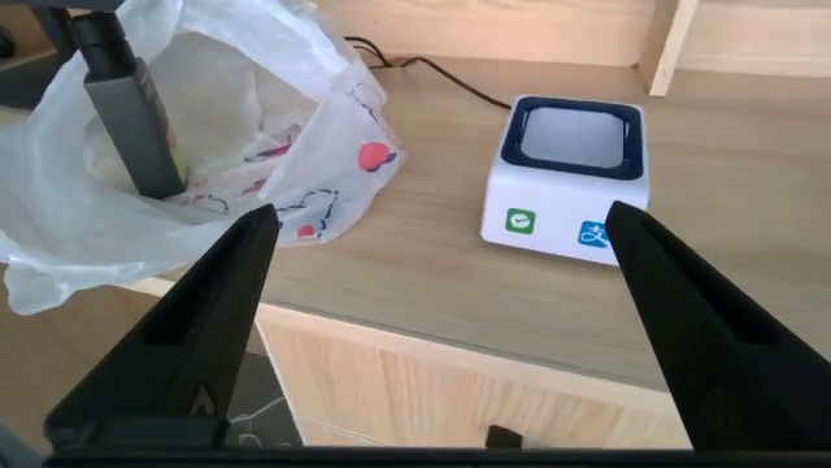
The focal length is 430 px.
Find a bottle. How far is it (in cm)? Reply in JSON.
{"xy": [120, 86], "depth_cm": 31.1}
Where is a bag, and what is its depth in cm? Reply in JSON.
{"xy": [273, 95], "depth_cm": 48.3}
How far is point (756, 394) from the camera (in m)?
0.068
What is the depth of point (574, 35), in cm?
58.0
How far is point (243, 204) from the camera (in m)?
0.349
